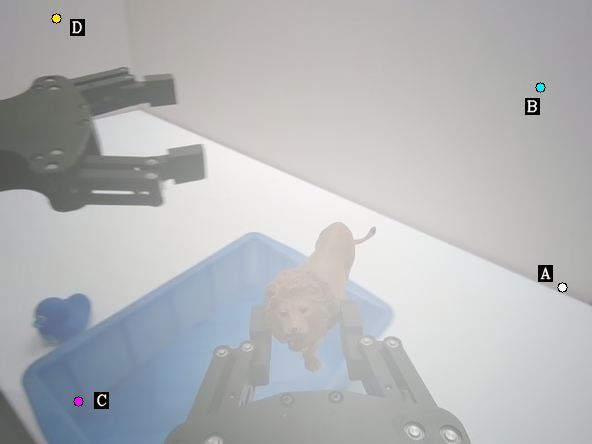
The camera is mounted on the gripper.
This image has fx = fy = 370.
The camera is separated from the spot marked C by 29.1 cm.
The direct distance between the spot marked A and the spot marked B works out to 25.7 cm.
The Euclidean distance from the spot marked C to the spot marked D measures 72.5 cm.
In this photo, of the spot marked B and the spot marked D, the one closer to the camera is the spot marked B.
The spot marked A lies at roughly 47.2 cm from the camera.
